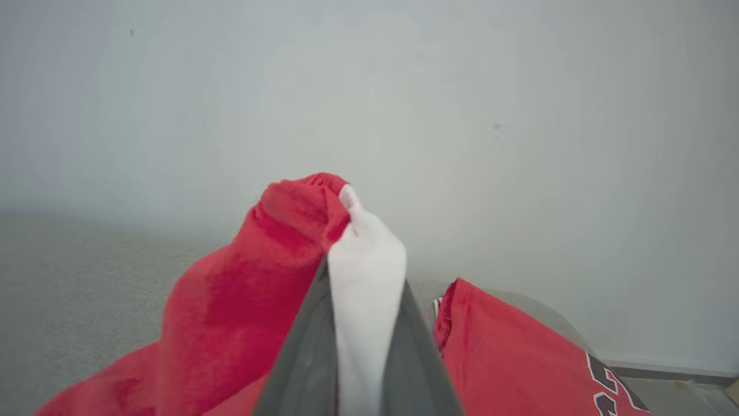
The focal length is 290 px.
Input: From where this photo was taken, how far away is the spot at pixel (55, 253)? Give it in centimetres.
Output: approximately 30.3 cm
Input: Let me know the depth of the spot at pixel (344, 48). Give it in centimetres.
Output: approximately 40.2 cm
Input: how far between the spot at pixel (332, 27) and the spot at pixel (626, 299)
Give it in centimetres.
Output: approximately 80.3 cm
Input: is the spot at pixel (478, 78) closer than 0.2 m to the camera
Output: no
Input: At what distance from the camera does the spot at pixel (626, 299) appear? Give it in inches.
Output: approximately 24.1 in
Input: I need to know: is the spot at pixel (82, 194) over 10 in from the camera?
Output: yes
